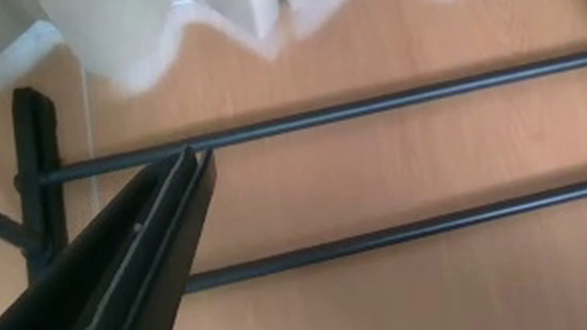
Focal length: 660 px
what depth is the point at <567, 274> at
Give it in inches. 28.0 in.
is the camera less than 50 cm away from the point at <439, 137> Nope.
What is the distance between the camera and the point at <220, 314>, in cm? 75.9 cm.
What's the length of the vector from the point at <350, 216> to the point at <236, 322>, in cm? 17.9 cm.
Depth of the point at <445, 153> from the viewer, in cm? 79.2 cm.
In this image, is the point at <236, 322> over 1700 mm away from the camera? Nope.
